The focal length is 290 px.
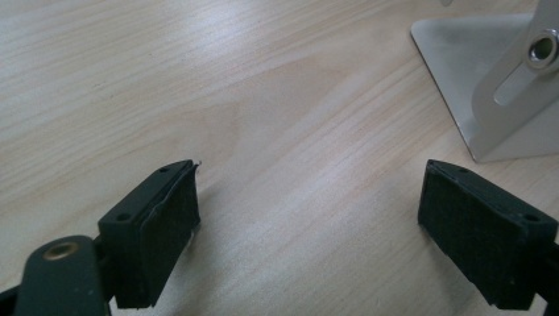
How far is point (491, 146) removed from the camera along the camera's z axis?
0.358ft

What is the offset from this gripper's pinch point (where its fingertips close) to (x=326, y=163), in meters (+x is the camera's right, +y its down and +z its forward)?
(0.009, -0.005, 0.001)

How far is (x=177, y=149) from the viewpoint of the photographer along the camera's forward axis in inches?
4.63

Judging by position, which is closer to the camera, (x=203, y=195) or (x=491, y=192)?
(x=491, y=192)

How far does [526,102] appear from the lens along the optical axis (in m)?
0.094

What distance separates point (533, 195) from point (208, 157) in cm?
12.7

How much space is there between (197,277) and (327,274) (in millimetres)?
43

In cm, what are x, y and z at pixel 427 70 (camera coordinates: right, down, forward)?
(7.3, -4.3, 14.0)

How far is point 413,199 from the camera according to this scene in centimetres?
10.7

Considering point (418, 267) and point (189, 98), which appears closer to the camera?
point (418, 267)

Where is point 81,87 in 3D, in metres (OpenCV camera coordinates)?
(-0.093, -0.033, 0.133)

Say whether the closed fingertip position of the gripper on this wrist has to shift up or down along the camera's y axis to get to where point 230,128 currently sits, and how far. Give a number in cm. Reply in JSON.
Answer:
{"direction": "up", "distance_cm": 2.0}

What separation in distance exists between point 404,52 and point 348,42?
2.8 centimetres

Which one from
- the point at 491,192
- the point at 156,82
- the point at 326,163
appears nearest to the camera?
the point at 491,192

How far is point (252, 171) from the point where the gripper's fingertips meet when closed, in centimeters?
2.0

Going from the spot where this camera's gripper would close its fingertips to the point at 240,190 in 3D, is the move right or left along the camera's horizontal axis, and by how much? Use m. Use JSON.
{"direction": "left", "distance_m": 0.024}

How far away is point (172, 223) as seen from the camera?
0.236 feet

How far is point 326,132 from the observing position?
122 mm

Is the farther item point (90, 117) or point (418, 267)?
point (90, 117)

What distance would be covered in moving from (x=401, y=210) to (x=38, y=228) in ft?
0.431

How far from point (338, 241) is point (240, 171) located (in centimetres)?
4.5

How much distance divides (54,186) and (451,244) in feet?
0.452

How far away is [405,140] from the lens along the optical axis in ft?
0.395

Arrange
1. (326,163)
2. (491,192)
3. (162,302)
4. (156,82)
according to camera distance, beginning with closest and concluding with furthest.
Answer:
(491,192) → (162,302) → (326,163) → (156,82)

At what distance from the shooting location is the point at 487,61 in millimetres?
142

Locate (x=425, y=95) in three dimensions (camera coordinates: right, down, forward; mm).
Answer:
(67, -29, 132)

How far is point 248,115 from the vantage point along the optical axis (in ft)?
0.413
